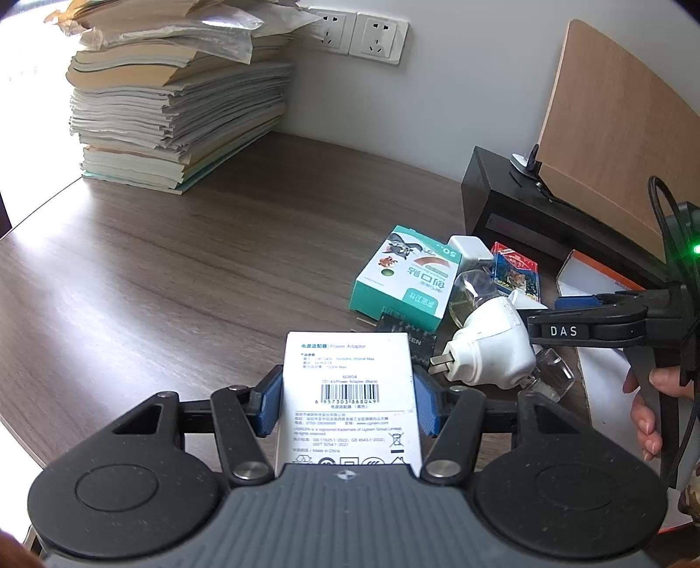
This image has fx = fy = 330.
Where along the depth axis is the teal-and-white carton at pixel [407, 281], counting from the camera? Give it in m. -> 0.251
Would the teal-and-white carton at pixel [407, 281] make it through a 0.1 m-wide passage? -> yes
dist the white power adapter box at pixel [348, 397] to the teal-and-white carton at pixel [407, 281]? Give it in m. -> 0.140
